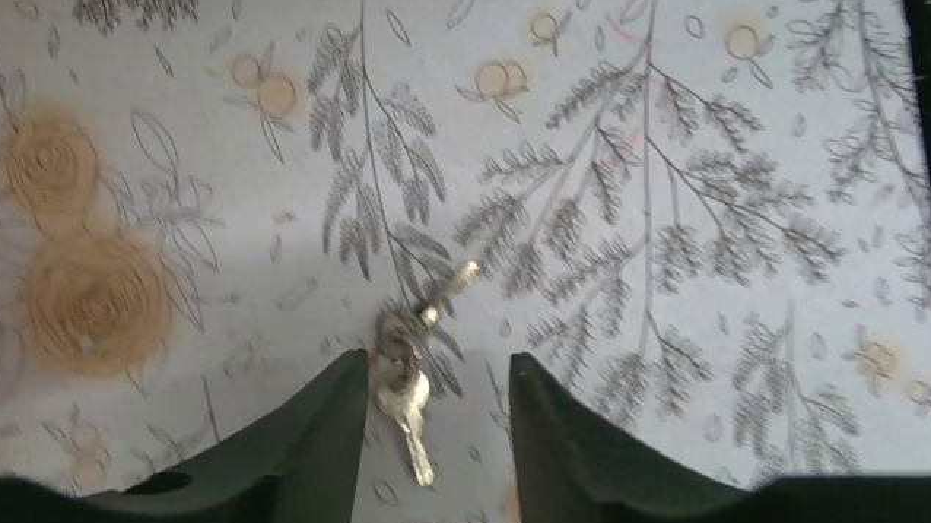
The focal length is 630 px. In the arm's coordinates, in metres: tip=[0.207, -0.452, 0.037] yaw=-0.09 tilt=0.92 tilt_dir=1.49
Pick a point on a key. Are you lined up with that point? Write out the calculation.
Key: pixel (404, 392)
Spot straight below the gripper: (441, 354)
Gap right in the image ≈ -0.011 m
Gap up in the image ≈ -0.011 m
Image right, in the arm's axes = (cos(yaw), sin(yaw)) = (cos(-0.09), sin(-0.09)) = (0.996, -0.090)
Image up, in the arm's axes = (-sin(yaw), cos(yaw)) = (0.090, 0.996)
Move = gap right × image right + gap up × image up = -0.011 × (0.996, -0.090) + (-0.011) × (0.090, 0.996) = (-0.012, -0.010) m
Goal = tip + move = (0.207, -0.452) + (-0.012, -0.010) = (0.195, -0.462) m
Length of the move = √((-0.012)² + (-0.010)²) = 0.016 m
Lined up (within 0.02 m)? 0.016 < 0.02, so yes
